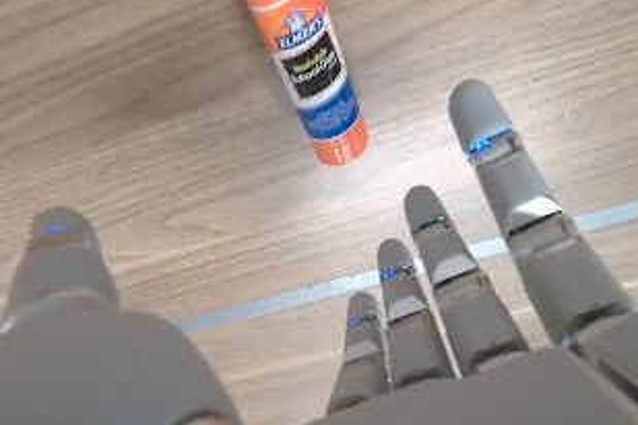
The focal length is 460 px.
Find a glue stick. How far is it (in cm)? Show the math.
Pixel: (294, 19)
Endpoints: (262, 39), (329, 16)
Span in pixels = sqrt((329 - 262)^2 + (39 - 16)^2) = 71 px
Real span ≈ 2.6 cm
Depth = focal length * real span / span in pixels = 460 * 2.6 / 71 = 16.8 cm
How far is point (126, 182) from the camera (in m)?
0.247
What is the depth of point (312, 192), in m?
0.268
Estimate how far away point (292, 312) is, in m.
0.356
